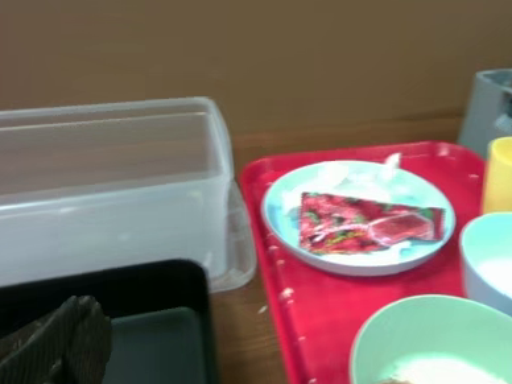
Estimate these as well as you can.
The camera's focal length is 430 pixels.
Suppose I mirror this picture across its horizontal axis. Would the red wrapper then appear on the right or left?
=> right
Is the red wrapper closer to the image's right edge than to its left edge?
=> yes
